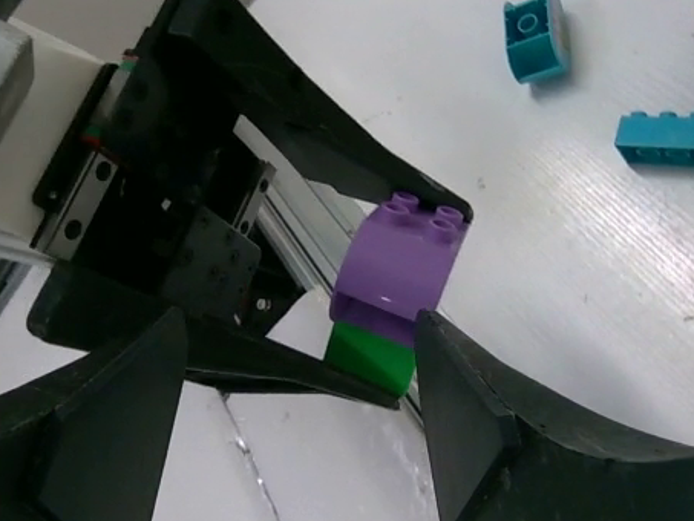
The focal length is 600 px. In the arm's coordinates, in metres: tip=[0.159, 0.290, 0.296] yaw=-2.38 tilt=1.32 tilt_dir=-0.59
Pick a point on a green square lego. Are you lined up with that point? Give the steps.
Green square lego: pixel (360, 353)
Where the gripper would land if it went straight down: (615, 413)
Error right in the picture: about -0.023 m
Error up in the picture: about 0.004 m
Picture right, in the arm's axes = (cos(yaw), sin(yaw)) = (cos(-2.38), sin(-2.38)) = (-0.724, -0.690)
Picture up, in the arm's axes = (-sin(yaw), cos(yaw)) = (0.690, -0.724)
Move = error right * picture right + error up * picture up = -0.023 * (-0.724, -0.690) + 0.004 * (0.690, -0.724) = (0.019, 0.013) m
Goal = tip + move = (0.159, 0.290) + (0.019, 0.013) = (0.178, 0.303) m
Distance to move = sqrt(0.019^2 + 0.013^2) = 0.023 m
Lined up (within 0.02 m)? 0.023 >= 0.02, so no
